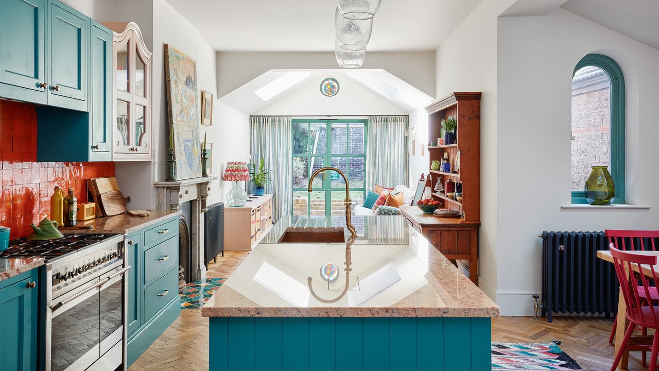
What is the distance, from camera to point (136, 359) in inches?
119

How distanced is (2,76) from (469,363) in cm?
231

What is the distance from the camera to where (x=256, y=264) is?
1922 mm

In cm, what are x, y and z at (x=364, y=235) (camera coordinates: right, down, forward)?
(21, 30, 269)

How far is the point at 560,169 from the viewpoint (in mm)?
3852

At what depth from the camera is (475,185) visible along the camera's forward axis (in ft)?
14.2

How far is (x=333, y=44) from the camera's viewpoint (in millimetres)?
5613

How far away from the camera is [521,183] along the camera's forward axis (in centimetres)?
386

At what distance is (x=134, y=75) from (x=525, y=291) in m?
3.76

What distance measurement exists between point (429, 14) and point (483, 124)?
132 centimetres

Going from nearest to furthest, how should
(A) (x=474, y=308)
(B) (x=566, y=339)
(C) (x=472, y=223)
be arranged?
(A) (x=474, y=308)
(B) (x=566, y=339)
(C) (x=472, y=223)

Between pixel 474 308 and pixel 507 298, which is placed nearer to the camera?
pixel 474 308

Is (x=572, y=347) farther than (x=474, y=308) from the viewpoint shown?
Yes

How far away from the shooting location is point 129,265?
2.94 meters

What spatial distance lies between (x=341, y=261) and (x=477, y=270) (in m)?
2.88

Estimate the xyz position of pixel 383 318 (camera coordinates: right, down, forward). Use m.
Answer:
(0.18, 0.43, 1.45)

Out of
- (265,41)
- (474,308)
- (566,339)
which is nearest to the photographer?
(474,308)

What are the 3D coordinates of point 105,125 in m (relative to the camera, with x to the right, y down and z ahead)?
(-1.54, -0.41, 3.05)

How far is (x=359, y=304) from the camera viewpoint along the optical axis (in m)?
1.42

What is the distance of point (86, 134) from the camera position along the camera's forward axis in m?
2.84

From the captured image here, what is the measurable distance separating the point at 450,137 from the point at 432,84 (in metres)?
1.81

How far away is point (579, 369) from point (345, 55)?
2462mm

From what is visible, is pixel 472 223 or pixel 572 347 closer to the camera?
pixel 572 347
